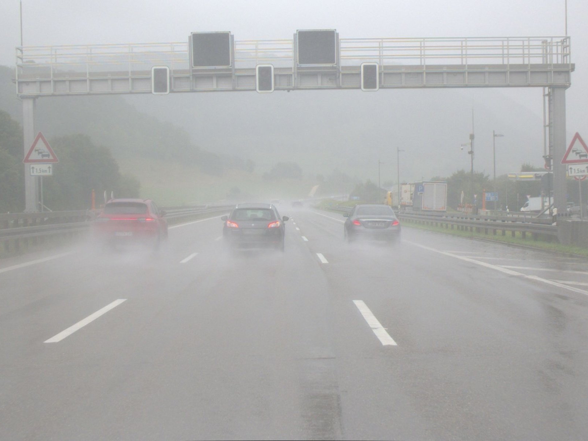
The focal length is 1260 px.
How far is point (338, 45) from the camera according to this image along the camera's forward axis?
1757 inches

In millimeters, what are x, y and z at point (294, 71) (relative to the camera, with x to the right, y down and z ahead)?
(21, -5292, 44983)

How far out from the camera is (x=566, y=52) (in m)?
45.0

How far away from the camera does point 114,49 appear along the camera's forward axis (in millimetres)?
44934

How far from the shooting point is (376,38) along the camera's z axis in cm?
4458

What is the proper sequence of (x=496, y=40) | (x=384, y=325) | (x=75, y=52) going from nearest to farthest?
(x=384, y=325), (x=75, y=52), (x=496, y=40)

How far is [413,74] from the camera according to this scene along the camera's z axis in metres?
45.1

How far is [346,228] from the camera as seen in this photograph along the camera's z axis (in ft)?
148

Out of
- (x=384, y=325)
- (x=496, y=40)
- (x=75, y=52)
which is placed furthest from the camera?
(x=496, y=40)

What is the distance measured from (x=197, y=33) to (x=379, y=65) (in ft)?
21.4

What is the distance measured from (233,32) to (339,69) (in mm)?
3974

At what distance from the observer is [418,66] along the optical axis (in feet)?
147

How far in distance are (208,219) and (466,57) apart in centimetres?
1086

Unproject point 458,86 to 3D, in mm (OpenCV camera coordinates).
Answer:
(5879, -4754, 45071)

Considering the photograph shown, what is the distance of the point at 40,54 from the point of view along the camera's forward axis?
40.6 meters

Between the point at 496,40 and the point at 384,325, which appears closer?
the point at 384,325

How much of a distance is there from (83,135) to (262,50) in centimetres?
757

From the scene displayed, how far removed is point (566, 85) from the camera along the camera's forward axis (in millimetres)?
45114

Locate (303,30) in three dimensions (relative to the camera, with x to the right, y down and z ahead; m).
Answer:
(0.34, -6.69, 44.55)

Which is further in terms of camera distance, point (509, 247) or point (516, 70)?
point (516, 70)

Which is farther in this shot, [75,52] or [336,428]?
[336,428]

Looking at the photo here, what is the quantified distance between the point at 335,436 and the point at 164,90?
13635mm

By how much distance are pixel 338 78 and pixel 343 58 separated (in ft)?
2.36
